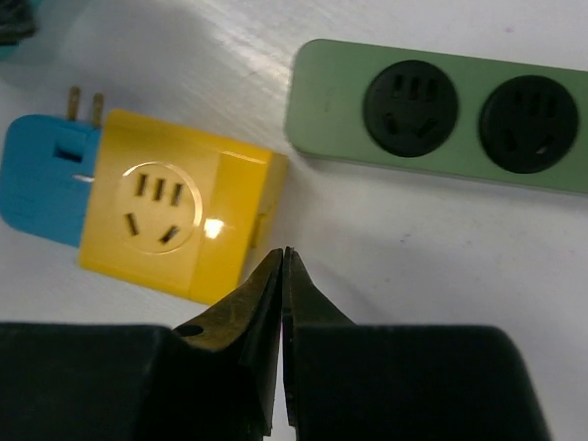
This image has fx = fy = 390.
Input: If I stand where the camera is, which way do I move my hand to go from the socket block at x=528, y=126 to the blue plug at x=49, y=156, left or right?
Output: left
Input: If you reflected this image in a mirror held along its bottom edge, would the reflection show the blue plug at x=49, y=156 to the right or left of the socket block at x=528, y=126?
Output: left
